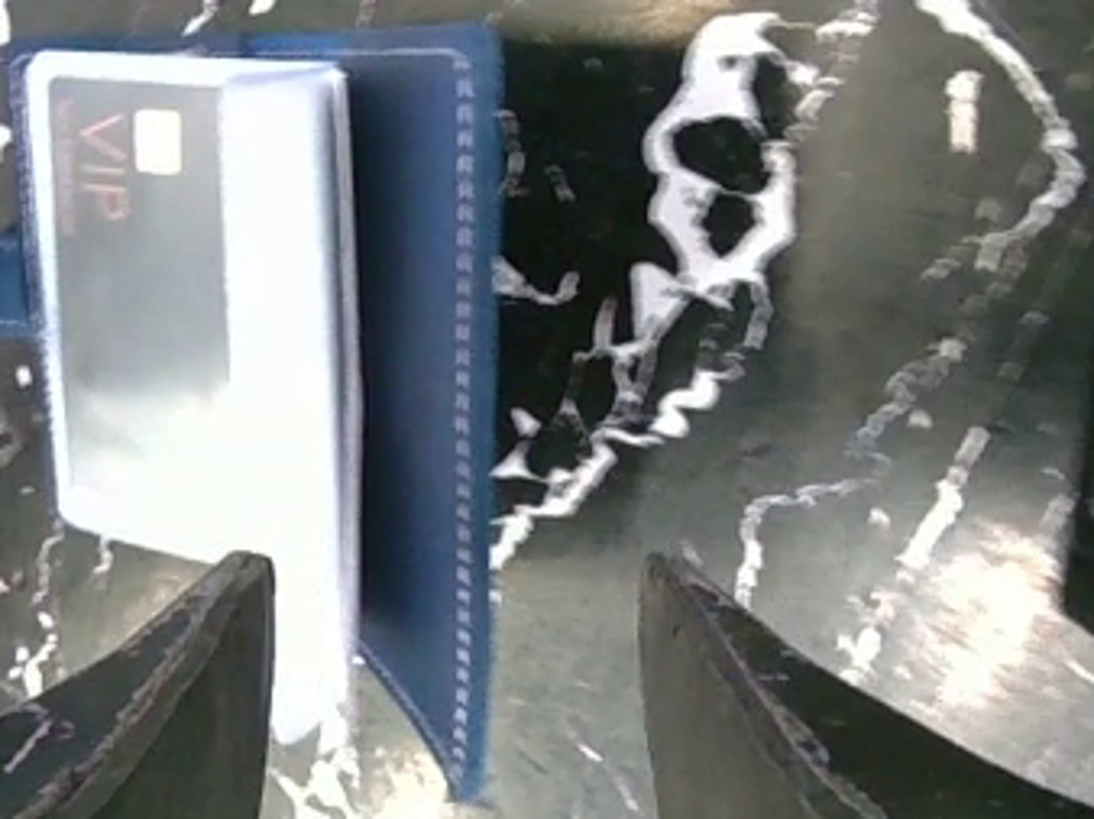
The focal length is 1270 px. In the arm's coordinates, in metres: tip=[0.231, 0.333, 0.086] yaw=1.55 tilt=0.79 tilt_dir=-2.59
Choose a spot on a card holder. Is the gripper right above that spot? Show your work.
Card holder: at (422, 82)
Where the gripper would land: (680, 454)
Error right in the image ≈ -0.034 m
Error up in the image ≈ 0.059 m
Image right, in the arm's axes = (cos(yaw), sin(yaw)) = (cos(1.55), sin(1.55)) = (0.021, 1.000)
Image up, in the arm's axes = (-sin(yaw), cos(yaw)) = (-1.000, 0.021)
Move = error right × image right + error up × image up = -0.034 × (0.021, 1.000) + 0.059 × (-1.000, 0.021) = (-0.060, -0.033) m
Target = tip + move = (0.231, 0.333) + (-0.060, -0.033) = (0.171, 0.300) m
Length of the move = √((-0.060)² + (-0.033)²) = 0.068 m
Lined up (within 0.02 m)? 0.068 ≥ 0.02, so no
